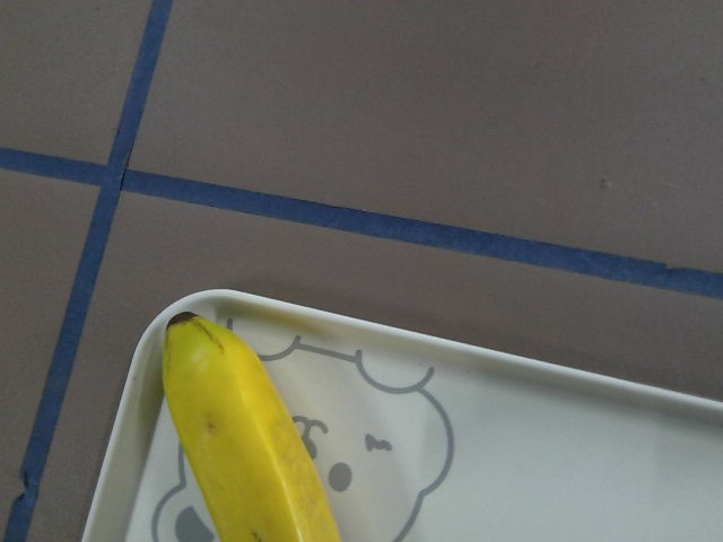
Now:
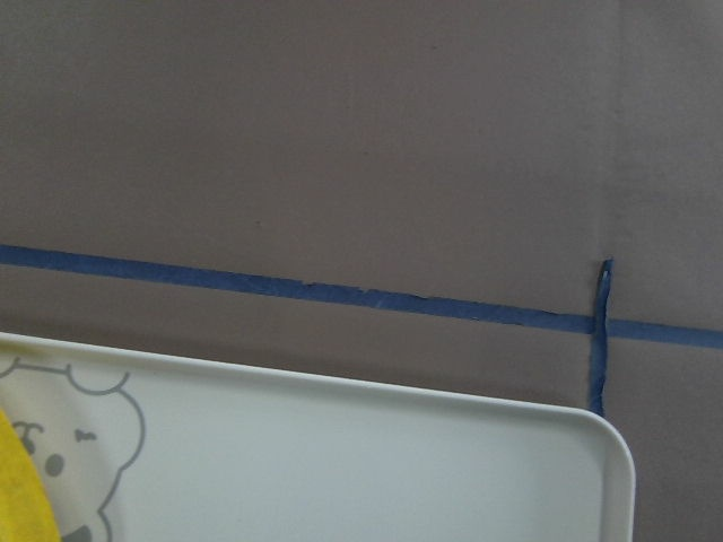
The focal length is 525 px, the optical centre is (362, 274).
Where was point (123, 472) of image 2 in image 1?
[425, 497]
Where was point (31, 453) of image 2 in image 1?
[313, 457]
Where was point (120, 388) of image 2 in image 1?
[422, 388]
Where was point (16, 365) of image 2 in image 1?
[296, 344]
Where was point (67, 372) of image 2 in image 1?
[357, 359]
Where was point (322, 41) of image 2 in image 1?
out of view
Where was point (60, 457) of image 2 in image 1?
[347, 468]
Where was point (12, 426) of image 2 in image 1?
[293, 421]
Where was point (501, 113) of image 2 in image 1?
out of view
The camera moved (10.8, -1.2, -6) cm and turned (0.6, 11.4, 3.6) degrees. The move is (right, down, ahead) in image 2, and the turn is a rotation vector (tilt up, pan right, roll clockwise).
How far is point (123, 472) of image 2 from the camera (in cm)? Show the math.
In image 1: (425, 497)
Lens distortion: small
Corrected for the turn = (425, 497) rotated by (-0.6, -11.4, -3.6) degrees = (334, 501)
Disparity in x = 334 - 123 = 211 px
Pixels from centre = 334 - 362 = -28 px
Depth = (focal length · move right - pixels from centre · move ahead) / disparity = (525 · 10.8 - (-28) · (-6)) / 211 = (5670 - 168) / 211 = 5502 / 211 = 26.1 cm
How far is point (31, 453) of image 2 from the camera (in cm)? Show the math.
In image 1: (313, 457)
Lens distortion: small
Corrected for the turn = (313, 457) rotated by (-0.6, -11.4, -3.6) degrees = (216, 476)
Disparity in x = 216 - 31 = 185 px
Pixels from centre = 216 - 362 = -146 px
Depth = (focal length · move right - pixels from centre · move ahead) / disparity = (525 · 10.8 - (-146) · (-6)) / 185 = (5670 - 876) / 185 = 4794 / 185 = 25.9 cm
